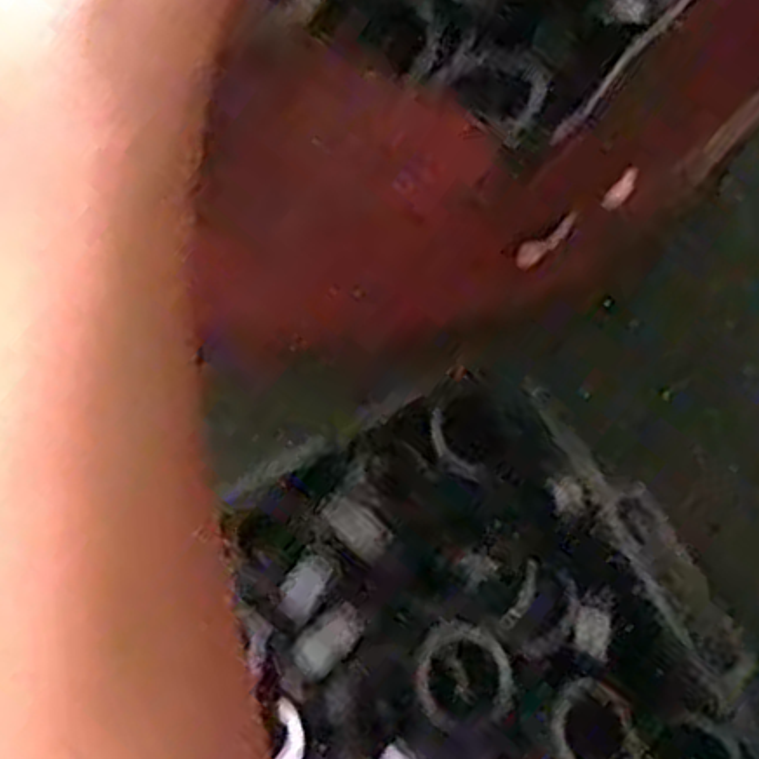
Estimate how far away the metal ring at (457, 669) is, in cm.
61.4
